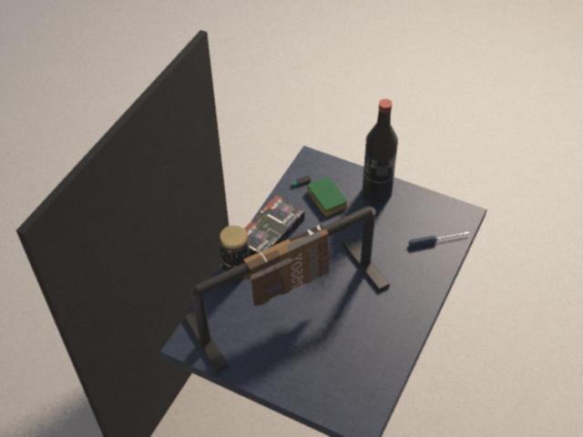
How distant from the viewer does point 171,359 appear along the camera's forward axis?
1818 millimetres

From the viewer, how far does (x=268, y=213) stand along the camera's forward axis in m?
2.03

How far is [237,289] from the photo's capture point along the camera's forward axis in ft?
6.32

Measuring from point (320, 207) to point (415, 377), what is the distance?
3.315ft

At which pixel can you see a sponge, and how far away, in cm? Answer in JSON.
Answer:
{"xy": [327, 196], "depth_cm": 207.2}

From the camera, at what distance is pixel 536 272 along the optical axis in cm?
310.3

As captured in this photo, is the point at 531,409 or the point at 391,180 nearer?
the point at 391,180

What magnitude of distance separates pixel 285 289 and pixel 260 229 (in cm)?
22.8

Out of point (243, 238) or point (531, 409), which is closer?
point (243, 238)

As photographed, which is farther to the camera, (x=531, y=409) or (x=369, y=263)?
(x=531, y=409)

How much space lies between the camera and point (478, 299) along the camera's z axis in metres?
3.03

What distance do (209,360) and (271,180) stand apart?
5.514 feet

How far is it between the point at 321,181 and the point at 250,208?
48.97 inches

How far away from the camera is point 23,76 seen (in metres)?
3.86

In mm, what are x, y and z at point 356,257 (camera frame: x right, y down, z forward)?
(153, 91, 1966)

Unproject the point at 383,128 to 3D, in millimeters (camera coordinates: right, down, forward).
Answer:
(212, -205, 1920)

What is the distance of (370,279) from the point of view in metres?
1.93

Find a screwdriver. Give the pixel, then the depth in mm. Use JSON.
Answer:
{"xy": [427, 240], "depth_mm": 1988}

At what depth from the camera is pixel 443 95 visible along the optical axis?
373.4 centimetres
